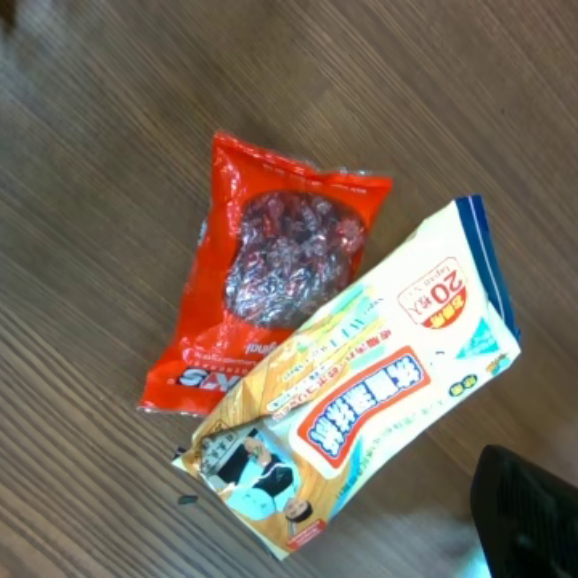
For the fingers to line up with the red candy bag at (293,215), the hand should shift 4.2 centimeters right.
The approach depth from the fingertips to the red candy bag is about 19.5 centimeters.
